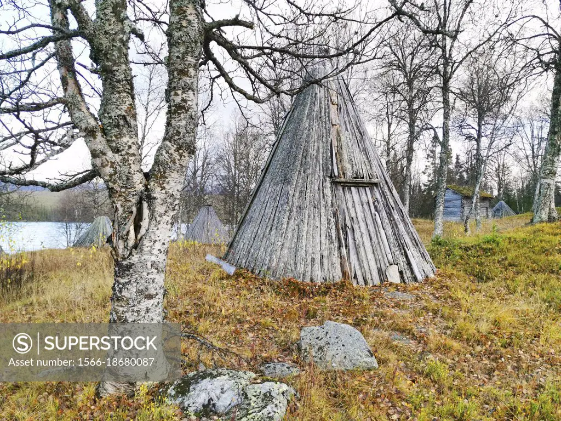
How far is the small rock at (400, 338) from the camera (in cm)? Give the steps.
Edges: (389, 334), (411, 344)
Real size ~ 30.9 cm
Size in the image = sqrt((411 - 389)**2 + (344 - 334)**2) = 24 px
Focal length ~ 290 px
Distance from the camera = focal length * real size / size in the image = 290 * 30.9 / 24 = 373.4 cm
